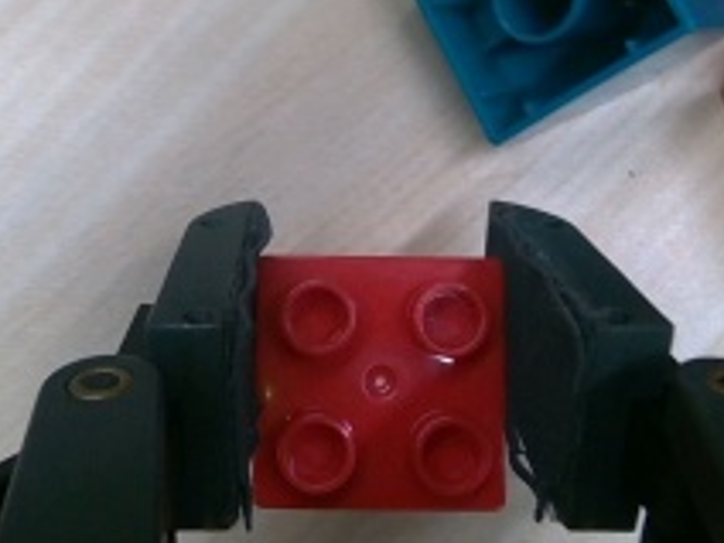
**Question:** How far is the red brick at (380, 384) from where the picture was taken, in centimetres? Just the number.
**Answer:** 8.7

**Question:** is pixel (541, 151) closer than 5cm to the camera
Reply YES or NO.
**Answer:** NO.

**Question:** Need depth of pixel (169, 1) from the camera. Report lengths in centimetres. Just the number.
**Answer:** 11.9

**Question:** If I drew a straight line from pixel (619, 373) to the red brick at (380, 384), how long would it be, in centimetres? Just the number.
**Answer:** 2.7

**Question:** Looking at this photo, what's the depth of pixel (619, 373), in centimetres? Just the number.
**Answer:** 7.3

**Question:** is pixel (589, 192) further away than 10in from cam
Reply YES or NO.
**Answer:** NO.

